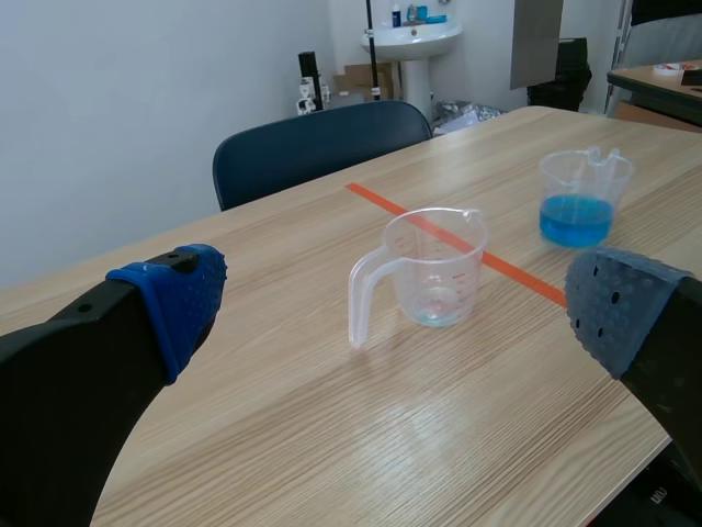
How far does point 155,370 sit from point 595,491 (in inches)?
11.72

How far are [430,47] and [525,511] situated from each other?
96.68 inches

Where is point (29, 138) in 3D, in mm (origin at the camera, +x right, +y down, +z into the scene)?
(-988, -402, 1295)

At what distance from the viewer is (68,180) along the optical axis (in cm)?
142.2

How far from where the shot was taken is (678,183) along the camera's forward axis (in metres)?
0.60

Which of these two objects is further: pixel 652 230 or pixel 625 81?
pixel 625 81

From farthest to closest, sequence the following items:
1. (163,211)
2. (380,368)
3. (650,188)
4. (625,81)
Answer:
1. (163,211)
2. (625,81)
3. (650,188)
4. (380,368)

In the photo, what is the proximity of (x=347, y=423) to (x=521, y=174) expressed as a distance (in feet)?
1.68

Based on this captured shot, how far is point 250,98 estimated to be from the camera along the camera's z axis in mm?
2034

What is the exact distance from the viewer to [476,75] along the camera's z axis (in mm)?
2566

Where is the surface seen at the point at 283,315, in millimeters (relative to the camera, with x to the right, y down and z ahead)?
(-75, 47, 456)

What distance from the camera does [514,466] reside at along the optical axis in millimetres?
295

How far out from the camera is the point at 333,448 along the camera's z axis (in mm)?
321

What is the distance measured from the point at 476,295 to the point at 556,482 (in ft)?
0.65

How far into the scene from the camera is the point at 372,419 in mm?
338

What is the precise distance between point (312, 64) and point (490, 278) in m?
1.80

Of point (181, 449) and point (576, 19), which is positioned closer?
point (181, 449)

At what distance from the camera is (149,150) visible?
5.388 feet

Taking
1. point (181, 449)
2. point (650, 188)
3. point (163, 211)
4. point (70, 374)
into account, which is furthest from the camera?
point (163, 211)

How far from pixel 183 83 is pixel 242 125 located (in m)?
0.36

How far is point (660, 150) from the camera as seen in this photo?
69.3cm

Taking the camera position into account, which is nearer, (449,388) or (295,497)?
(295,497)

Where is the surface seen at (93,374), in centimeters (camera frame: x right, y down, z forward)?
(-4.2, 1.7, 6.9)
